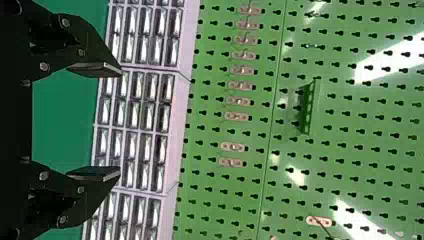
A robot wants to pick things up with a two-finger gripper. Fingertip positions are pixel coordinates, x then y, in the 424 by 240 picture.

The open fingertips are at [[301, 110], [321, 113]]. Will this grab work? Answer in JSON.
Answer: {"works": true}

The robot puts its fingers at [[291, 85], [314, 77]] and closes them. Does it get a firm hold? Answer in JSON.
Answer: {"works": false, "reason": "slips"}

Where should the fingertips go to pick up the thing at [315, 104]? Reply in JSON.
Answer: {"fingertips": [[301, 101], [322, 102]]}

